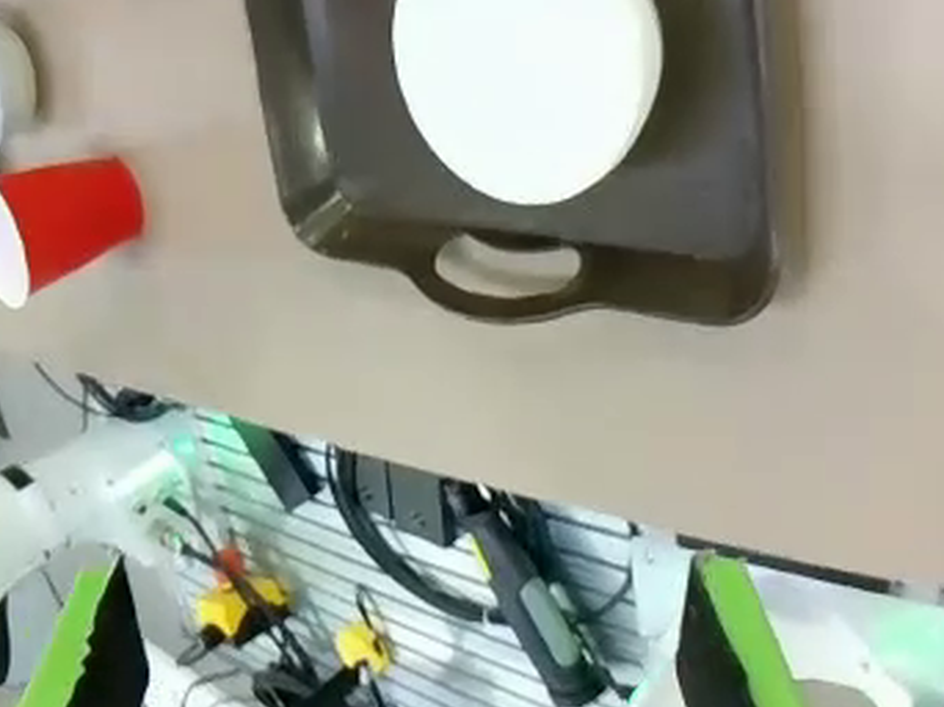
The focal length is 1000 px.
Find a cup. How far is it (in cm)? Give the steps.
Pixel: (42, 222)
Opposite edges: (47, 166), (60, 276)
Size in the image = √((60 − 47)² + (276 − 166)²) = 111 px
Actual size ≈ 7.9 cm
Depth = focal length × actual size ÷ size in the image = 1000 × 7.9 ÷ 111 = 71.2 cm
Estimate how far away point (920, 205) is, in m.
0.319
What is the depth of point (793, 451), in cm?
39.5
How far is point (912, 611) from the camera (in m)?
0.531
